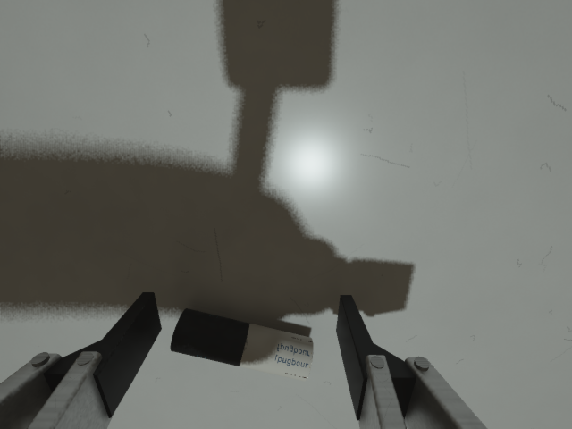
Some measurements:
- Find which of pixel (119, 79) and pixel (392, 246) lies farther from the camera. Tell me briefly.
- I'd go with pixel (392, 246).
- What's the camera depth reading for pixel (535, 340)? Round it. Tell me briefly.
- Roughly 15 centimeters.
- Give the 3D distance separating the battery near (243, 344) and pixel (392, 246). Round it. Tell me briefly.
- Around 9 centimeters.
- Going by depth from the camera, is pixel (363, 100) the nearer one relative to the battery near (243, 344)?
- Yes.
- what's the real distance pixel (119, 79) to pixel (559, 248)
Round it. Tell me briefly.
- roughly 21 centimeters
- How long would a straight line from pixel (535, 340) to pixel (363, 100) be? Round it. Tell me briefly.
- 16 centimeters
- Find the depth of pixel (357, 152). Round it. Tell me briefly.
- Maybe 12 centimeters.
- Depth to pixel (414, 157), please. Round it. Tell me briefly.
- The camera is 12 centimeters from pixel (414, 157).
